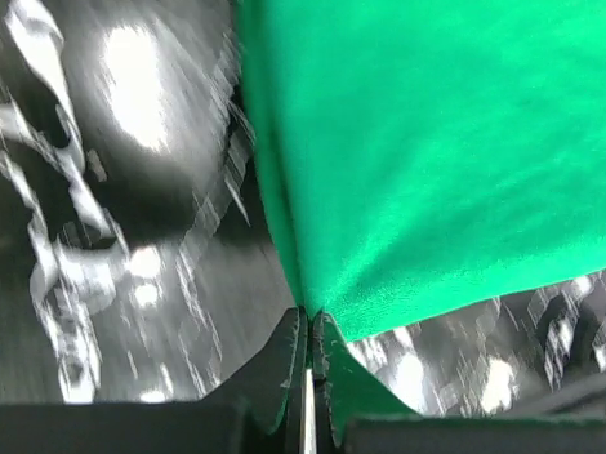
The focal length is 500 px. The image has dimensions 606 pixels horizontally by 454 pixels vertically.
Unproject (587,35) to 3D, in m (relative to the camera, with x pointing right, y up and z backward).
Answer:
(0.104, 0.070, -0.183)

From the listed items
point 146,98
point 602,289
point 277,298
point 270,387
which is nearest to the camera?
point 270,387

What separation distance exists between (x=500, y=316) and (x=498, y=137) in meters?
0.14

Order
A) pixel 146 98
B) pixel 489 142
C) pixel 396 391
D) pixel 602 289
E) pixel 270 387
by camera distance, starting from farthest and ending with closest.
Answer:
pixel 602 289 → pixel 396 391 → pixel 489 142 → pixel 146 98 → pixel 270 387

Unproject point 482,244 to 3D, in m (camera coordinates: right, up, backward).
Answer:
(0.064, -0.006, -0.177)

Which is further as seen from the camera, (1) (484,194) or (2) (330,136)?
(1) (484,194)

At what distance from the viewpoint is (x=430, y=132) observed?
164 millimetres

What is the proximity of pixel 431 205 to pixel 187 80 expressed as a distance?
86mm

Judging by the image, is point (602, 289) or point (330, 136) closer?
point (330, 136)

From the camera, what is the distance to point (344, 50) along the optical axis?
148 mm

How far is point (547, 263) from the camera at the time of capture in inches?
7.61

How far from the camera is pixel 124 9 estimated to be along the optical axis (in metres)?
0.14

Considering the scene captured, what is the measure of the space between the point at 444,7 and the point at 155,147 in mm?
98

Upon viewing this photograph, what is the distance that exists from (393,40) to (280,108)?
3.9 cm

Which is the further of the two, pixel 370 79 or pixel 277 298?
pixel 277 298

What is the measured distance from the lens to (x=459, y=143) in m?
0.17

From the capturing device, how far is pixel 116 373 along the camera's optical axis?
17.6 cm

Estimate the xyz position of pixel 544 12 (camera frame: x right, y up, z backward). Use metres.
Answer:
(0.083, 0.073, -0.173)

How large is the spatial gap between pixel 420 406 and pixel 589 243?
0.13 meters

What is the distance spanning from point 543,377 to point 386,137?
256 mm

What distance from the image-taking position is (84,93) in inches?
5.59

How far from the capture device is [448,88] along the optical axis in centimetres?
16.4

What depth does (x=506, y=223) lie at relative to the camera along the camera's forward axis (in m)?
0.18
